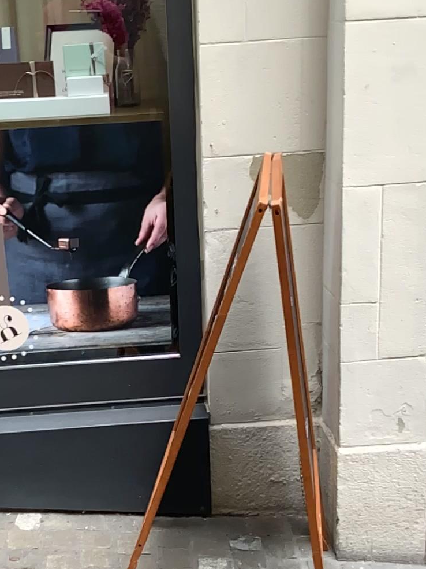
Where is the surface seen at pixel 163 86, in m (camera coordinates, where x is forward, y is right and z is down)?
(2.56, -0.14, -0.54)

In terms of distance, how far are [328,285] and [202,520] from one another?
856mm

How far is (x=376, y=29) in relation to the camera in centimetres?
234

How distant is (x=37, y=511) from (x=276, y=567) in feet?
2.41

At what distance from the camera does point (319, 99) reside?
8.31 ft

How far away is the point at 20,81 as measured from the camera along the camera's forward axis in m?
2.82

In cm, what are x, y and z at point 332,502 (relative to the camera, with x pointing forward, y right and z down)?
(263, 34, 62)

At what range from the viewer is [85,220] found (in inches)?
103

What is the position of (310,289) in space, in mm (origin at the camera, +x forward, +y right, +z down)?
(2513, 263, 17)

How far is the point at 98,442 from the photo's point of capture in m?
2.75

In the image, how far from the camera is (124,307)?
2.71 metres

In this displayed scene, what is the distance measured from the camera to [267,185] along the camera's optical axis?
2058mm

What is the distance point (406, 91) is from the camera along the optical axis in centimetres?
239

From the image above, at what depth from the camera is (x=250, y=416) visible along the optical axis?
2.75 metres
